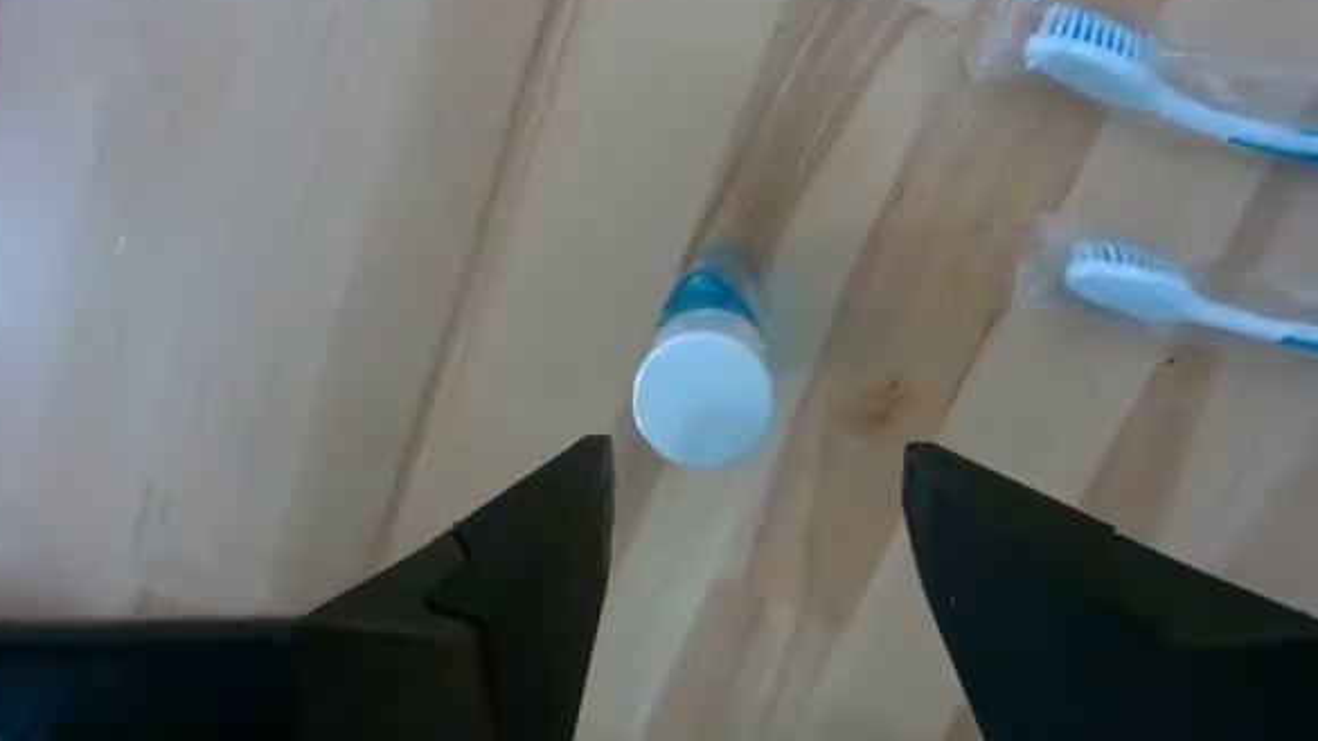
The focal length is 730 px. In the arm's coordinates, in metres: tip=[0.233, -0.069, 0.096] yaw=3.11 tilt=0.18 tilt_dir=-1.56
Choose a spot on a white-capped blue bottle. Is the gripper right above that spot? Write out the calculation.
White-capped blue bottle: at (704, 388)
Where the gripper would land: (757, 455)
Offset right in the image ≈ -0.008 m
Offset up in the image ≈ 0.011 m
Image right, in the arm's axes = (cos(yaw), sin(yaw)) = (cos(3.11), sin(3.11)) = (-1.000, 0.032)
Image up, in the arm's axes = (-sin(yaw), cos(yaw)) = (-0.032, -1.000)
Move = offset right × image right + offset up × image up = -0.008 × (-1.000, 0.032) + 0.011 × (-0.032, -1.000) = (0.008, -0.011) m
New position = tip + move = (0.233, -0.069) + (0.008, -0.011) = (0.241, -0.080) m
Length of the move = √(0.008² + (-0.011)²) = 0.014 m
Lined up (within 0.02 m)? 0.014 < 0.02, so yes
